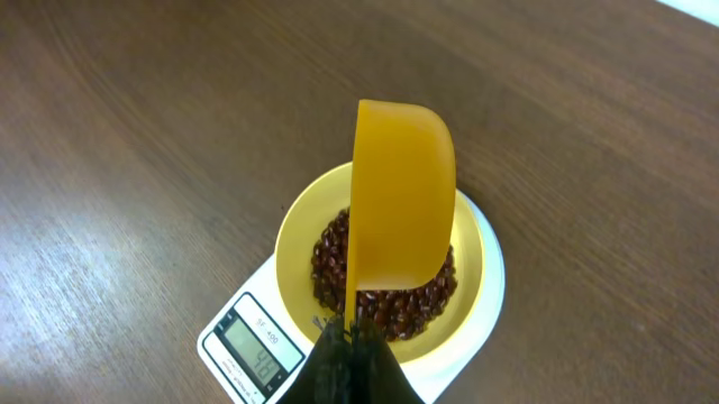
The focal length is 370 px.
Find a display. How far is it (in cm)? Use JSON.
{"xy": [248, 347], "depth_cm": 26.6}
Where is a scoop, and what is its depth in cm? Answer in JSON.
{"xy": [402, 161], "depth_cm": 10.8}
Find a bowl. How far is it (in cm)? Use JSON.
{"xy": [322, 200], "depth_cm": 24.0}
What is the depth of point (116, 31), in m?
0.44
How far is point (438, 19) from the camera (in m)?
0.36
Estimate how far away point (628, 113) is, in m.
0.30
